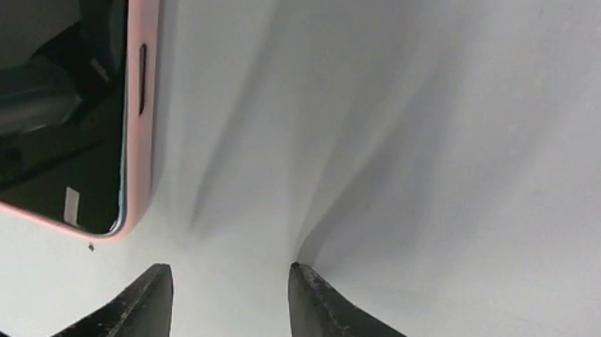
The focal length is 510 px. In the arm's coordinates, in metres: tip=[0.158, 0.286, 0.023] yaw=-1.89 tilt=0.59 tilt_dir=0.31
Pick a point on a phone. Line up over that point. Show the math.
Phone: pixel (24, 38)
Where the gripper would land: (245, 248)
Gap right in the picture ≈ -0.060 m
Gap up in the picture ≈ 0.063 m
Picture right, in the arm's axes = (cos(yaw), sin(yaw)) = (cos(-1.89), sin(-1.89)) = (-0.314, -0.949)
Picture up, in the arm's axes = (-sin(yaw), cos(yaw)) = (0.949, -0.314)
Move = gap right × picture right + gap up × picture up = -0.060 × (-0.314, -0.949) + 0.063 × (0.949, -0.314) = (0.079, 0.037) m
Target = tip + move = (0.158, 0.286) + (0.079, 0.037) = (0.237, 0.323) m
Distance to move = √(0.079² + 0.037²) = 0.087 m
Already lined up (within 0.02 m)? 0.087 ≥ 0.02, so no
